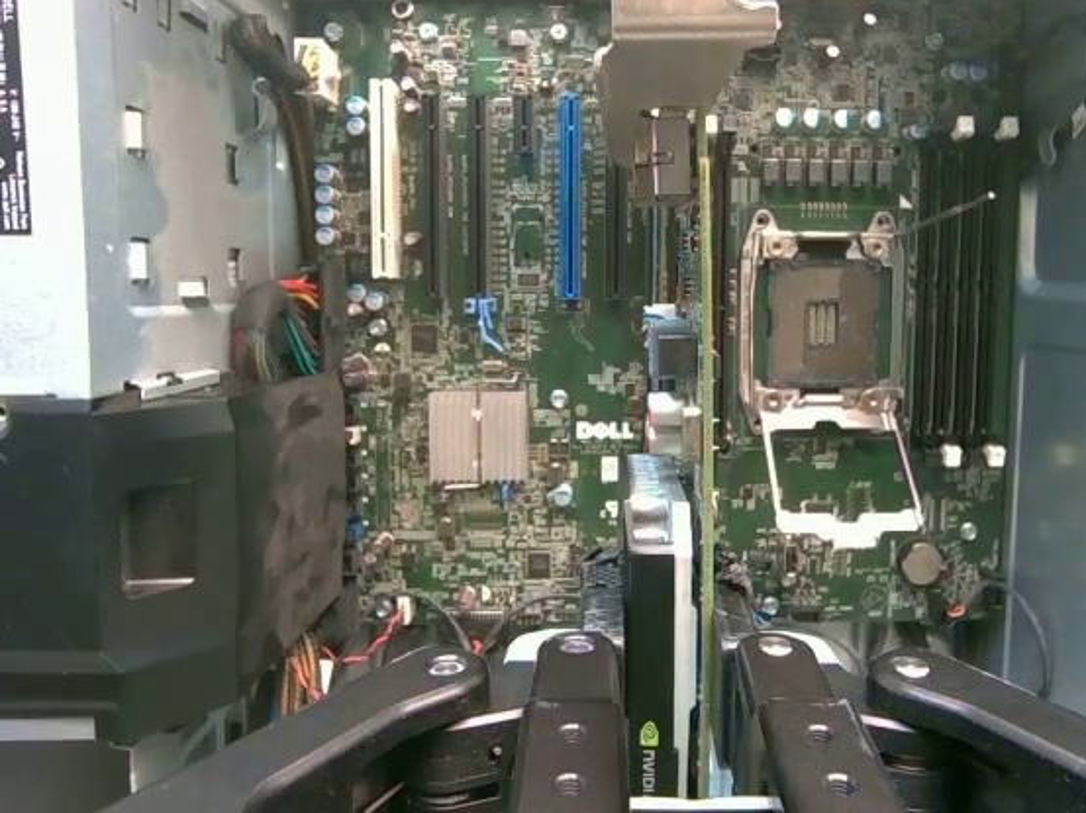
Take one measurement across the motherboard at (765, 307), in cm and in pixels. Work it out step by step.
Physical span ≈ 30.3 cm
Edge pixels: (350, 320), (1009, 300)
Span in the image = √((1009 - 350)² + (320 - 300)²) = 659 px
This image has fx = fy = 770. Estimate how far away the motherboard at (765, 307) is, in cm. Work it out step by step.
Distance = focal length × physical span / span in the image = 770 × 30.3 / 659 = 35.4 cm
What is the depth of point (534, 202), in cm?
35.0
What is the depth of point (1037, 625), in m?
0.339
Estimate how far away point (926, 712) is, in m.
0.094
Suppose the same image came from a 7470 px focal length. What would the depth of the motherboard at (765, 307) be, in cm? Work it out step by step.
Distance = focal length × physical span / span in the image = 7470 × 30.3 / 659 = 343.5 cm
